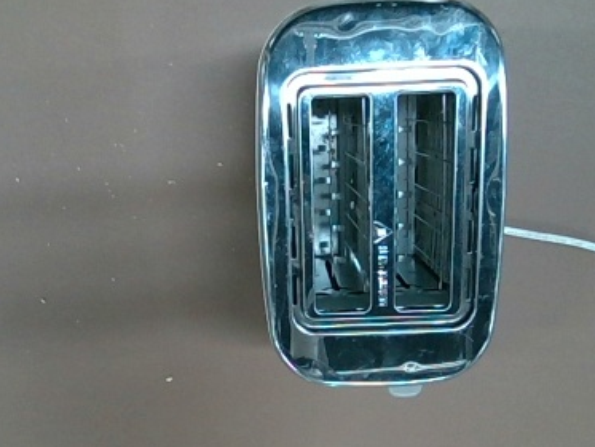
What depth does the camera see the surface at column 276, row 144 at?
38.1 centimeters

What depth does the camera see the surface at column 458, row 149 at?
38.5 centimeters

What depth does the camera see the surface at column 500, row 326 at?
59.1 centimeters

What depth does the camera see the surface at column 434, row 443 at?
61.0 centimeters

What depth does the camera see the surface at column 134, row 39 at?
53.9 centimeters

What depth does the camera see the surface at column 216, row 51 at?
54.3 centimeters

